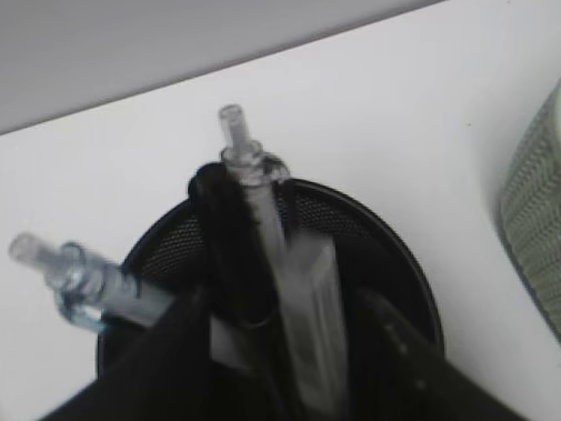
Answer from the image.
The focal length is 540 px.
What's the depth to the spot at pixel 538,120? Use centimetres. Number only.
18.0
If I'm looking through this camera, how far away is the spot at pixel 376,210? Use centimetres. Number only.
24.7
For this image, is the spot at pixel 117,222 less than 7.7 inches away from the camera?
Nope
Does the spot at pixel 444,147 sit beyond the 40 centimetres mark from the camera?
Nope
